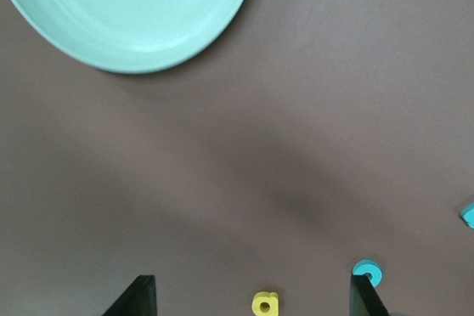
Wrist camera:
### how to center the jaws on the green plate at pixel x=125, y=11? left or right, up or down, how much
left by 10.4 cm; up by 16.6 cm

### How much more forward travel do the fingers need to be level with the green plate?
10.1 cm

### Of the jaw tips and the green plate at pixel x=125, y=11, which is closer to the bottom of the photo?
the jaw tips

